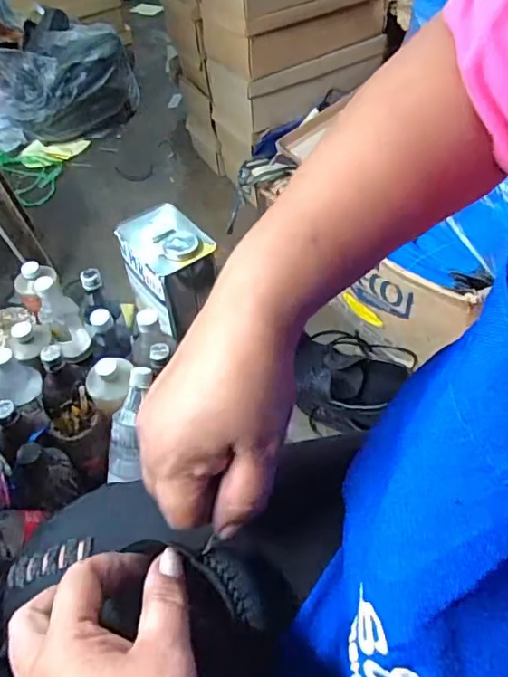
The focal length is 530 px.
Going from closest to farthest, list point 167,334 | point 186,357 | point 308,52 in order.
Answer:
point 186,357 < point 167,334 < point 308,52

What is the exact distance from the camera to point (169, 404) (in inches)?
10.07

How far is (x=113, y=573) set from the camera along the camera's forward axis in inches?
10.67

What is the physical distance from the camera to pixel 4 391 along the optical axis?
2.493 ft

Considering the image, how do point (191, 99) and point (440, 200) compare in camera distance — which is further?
point (191, 99)

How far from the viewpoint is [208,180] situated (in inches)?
48.97

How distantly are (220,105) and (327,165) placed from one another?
952 millimetres

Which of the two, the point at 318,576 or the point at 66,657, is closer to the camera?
the point at 66,657

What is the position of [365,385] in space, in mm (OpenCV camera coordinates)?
(162, 66, 812)

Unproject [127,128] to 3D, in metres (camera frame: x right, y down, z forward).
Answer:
(-0.375, -0.623, 1.507)

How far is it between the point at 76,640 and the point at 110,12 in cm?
182.2

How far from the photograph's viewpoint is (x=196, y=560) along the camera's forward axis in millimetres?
280

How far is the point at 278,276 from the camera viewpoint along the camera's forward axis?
0.26 metres

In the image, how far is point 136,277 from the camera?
2.773 ft

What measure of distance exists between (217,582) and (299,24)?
0.96 metres

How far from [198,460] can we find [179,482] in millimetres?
15

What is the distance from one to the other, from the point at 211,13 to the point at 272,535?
3.167 ft

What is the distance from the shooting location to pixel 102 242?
3.830ft

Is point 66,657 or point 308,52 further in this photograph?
point 308,52

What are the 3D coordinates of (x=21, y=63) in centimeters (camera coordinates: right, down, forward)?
(-59.4, -70.2, 126.7)

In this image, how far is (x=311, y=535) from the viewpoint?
0.30m

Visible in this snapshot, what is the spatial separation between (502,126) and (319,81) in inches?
35.09

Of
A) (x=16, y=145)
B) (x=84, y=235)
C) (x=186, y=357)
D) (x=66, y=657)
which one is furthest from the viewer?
(x=16, y=145)
